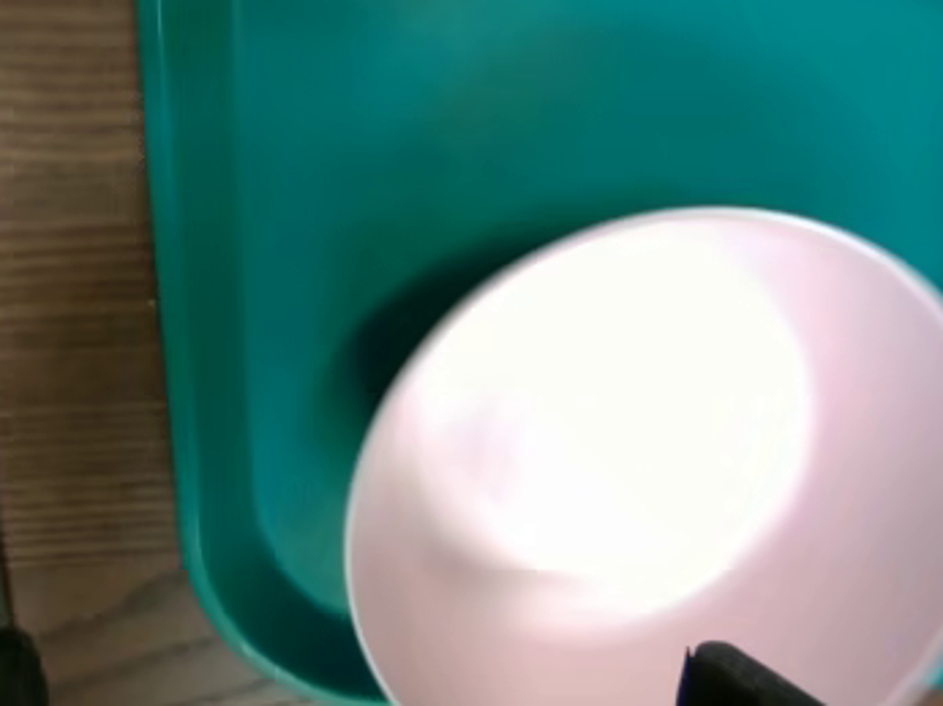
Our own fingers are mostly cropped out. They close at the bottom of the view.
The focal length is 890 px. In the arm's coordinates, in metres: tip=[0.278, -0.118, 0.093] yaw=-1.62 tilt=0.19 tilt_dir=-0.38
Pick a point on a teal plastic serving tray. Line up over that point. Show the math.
Teal plastic serving tray: at (475, 61)
Going straight down, the gripper lands at: (331, 393)
Offset right in the picture: about 0.029 m
Offset up in the picture: about 0.068 m
Picture right, in the arm's axes = (cos(yaw), sin(yaw)) = (cos(-1.62), sin(-1.62)) = (-0.049, -0.999)
Picture up, in the arm's axes = (-sin(yaw), cos(yaw)) = (0.999, -0.049)
Move = offset right * picture right + offset up * picture up = 0.029 * (-0.049, -0.999) + 0.068 * (0.999, -0.049) = (0.067, -0.032) m
Goal = tip + move = (0.278, -0.118) + (0.067, -0.032) = (0.345, -0.150) m
Length of the move = sqrt(0.067^2 + (-0.032)^2) = 0.074 m
Lined up before the move (within 0.02 m)? 0.074 >= 0.02, so no
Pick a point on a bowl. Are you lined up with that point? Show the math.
Bowl: at (685, 459)
Going straight down, the gripper lands at: (331, 393)
Offset right in the picture: about 0.076 m
Offset up in the picture: about -0.011 m
Picture right, in the arm's axes = (cos(yaw), sin(yaw)) = (cos(-1.62), sin(-1.62)) = (-0.049, -0.999)
Picture up, in the arm's axes = (-sin(yaw), cos(yaw)) = (0.999, -0.049)
Move = offset right * picture right + offset up * picture up = 0.076 * (-0.049, -0.999) + (-0.011) * (0.999, -0.049) = (-0.015, -0.075) m
Goal = tip + move = (0.278, -0.118) + (-0.015, -0.075) = (0.263, -0.193) m
Length of the move = sqrt((-0.015)^2 + (-0.075)^2) = 0.076 m
Lined up (within 0.02 m)? 0.076 >= 0.02, so no
